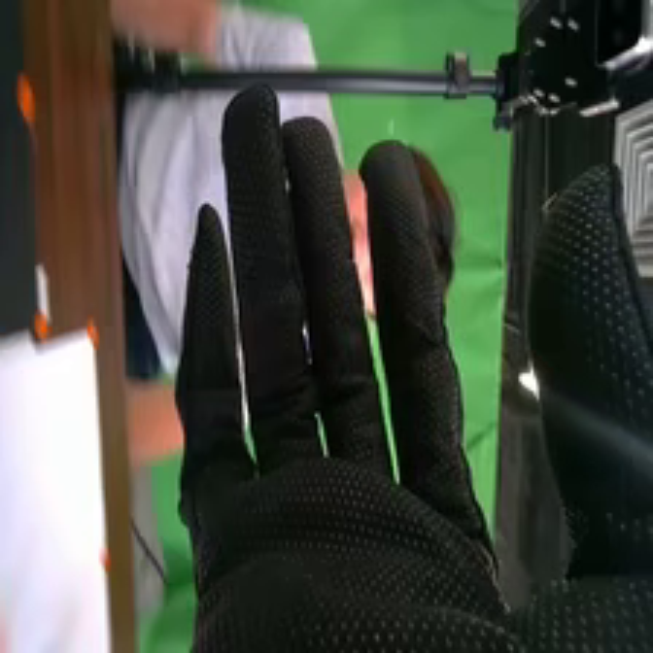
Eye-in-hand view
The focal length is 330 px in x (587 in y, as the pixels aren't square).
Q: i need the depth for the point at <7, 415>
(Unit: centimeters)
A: roughly 26.3 cm
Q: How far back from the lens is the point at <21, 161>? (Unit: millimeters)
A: roughly 279 mm
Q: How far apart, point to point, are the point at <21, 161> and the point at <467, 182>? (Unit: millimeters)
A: roughly 1357 mm
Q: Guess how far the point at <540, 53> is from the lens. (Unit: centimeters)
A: roughly 36.9 cm
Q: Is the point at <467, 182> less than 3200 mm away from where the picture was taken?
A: yes
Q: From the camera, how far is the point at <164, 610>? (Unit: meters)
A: roughly 1.288 m
